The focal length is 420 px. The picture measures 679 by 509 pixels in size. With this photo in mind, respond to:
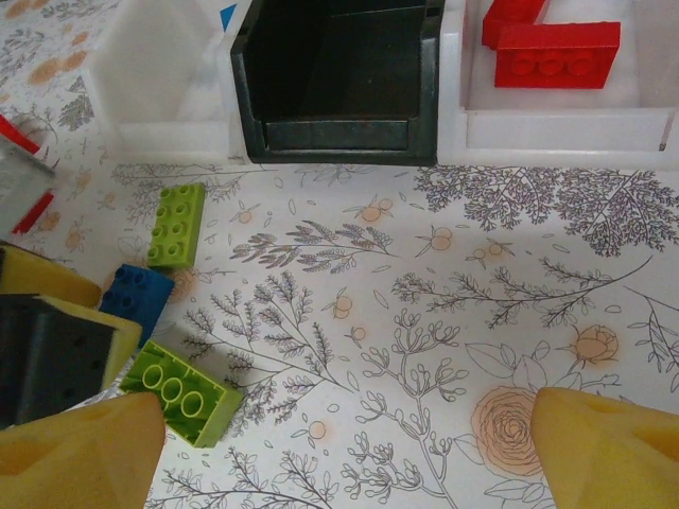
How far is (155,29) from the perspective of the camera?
12.49 inches

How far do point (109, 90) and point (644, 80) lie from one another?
1.141ft

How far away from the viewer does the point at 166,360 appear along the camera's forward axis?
0.788ft

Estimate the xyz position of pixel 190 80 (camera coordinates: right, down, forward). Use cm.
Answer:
(-13.6, -15.6, 36.8)

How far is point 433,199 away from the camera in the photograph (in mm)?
254

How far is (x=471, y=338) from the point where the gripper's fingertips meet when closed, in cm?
13.8

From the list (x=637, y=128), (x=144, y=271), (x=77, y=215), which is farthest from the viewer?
(x=77, y=215)

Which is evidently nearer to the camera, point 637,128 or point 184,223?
point 637,128

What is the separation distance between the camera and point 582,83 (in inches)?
9.95

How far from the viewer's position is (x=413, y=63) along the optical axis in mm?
302

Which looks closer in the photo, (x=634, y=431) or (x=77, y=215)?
(x=634, y=431)

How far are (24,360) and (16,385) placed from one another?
0.01 meters

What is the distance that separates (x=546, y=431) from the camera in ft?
0.29

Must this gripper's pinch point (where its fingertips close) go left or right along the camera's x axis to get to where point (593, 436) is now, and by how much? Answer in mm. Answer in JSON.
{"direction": "right", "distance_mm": 43}

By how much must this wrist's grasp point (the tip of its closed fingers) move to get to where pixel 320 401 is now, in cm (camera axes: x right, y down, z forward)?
(-1.3, 4.3, 12.8)

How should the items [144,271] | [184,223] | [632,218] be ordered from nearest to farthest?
[632,218], [144,271], [184,223]

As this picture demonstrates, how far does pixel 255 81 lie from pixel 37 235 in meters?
0.24

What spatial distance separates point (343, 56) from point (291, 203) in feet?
0.43

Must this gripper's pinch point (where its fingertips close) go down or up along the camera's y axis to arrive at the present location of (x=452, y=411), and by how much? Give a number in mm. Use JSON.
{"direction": "down", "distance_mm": 42}

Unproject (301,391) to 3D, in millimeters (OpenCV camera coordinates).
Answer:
(-22, 75, 226)

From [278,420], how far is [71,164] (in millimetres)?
306

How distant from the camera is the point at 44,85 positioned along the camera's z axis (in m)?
0.44

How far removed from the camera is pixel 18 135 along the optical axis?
381 mm

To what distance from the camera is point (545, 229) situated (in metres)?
0.23

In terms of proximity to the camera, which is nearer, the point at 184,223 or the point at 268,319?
the point at 268,319

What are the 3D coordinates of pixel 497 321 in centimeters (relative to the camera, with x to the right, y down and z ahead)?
(8.0, 3.5, 21.4)

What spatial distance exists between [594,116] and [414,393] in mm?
163
